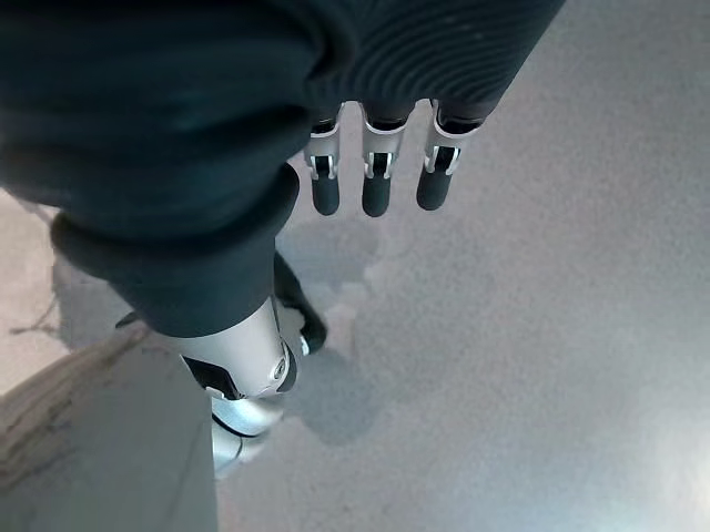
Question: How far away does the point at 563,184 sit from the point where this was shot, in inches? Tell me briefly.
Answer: Relative to the camera, the point at 563,184 sits at a depth of 20.5 inches.

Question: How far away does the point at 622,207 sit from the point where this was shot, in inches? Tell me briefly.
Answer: Relative to the camera, the point at 622,207 sits at a depth of 20.5 inches.

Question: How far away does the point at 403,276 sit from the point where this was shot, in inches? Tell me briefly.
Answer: Relative to the camera, the point at 403,276 sits at a depth of 20.9 inches.

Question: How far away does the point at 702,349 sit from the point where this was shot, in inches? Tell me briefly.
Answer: Relative to the camera, the point at 702,349 sits at a depth of 20.6 inches.

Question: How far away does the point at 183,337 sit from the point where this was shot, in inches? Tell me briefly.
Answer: Relative to the camera, the point at 183,337 sits at a depth of 4.1 inches.

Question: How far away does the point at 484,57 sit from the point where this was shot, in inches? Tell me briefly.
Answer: Relative to the camera, the point at 484,57 sits at a depth of 2.8 inches.

